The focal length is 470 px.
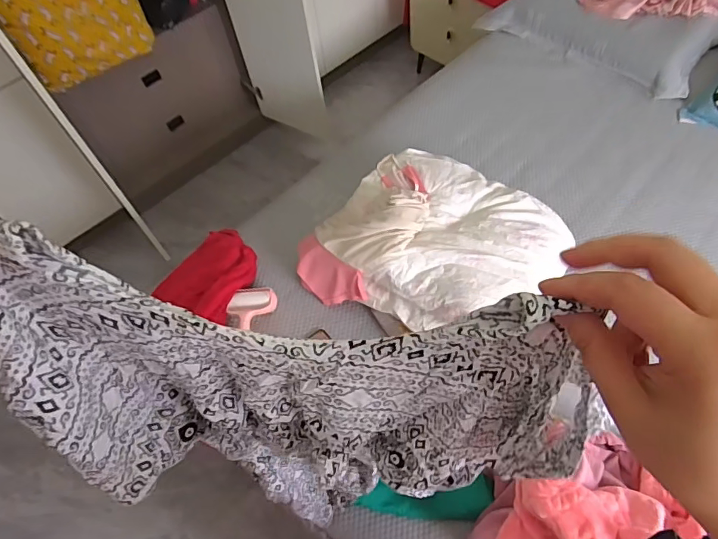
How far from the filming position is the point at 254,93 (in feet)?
6.926

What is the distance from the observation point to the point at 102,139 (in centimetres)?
183.2

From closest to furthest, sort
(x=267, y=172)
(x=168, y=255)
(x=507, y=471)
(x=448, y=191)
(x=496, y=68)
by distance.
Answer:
(x=507, y=471), (x=448, y=191), (x=496, y=68), (x=168, y=255), (x=267, y=172)

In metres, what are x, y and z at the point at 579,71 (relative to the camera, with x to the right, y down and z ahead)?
(0.702, -0.615, 1.502)

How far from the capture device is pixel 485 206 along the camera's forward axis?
3.403 ft

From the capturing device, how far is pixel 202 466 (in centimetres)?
134.8

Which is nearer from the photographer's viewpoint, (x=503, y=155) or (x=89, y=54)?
(x=503, y=155)

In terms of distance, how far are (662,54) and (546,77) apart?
339mm

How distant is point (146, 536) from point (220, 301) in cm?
75.7

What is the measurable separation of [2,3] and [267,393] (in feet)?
5.332

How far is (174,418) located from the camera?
0.439m

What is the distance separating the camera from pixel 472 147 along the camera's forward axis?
1.377 m

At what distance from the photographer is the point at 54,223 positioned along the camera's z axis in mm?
1699

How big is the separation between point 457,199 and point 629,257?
0.849 meters

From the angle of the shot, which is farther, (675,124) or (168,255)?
(168,255)

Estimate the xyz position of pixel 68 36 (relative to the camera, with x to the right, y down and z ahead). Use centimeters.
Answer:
(-84.3, -67.3, 158.3)

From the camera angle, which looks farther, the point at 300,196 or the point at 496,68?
the point at 496,68

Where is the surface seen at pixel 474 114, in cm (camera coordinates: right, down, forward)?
(35.5, -45.7, 144.6)

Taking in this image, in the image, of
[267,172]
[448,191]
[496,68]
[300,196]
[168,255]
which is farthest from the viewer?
[267,172]

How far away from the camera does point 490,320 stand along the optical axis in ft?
0.780

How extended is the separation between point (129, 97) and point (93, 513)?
138.4 centimetres

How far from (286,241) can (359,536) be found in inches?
27.54

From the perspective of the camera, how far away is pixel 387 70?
7.915 ft
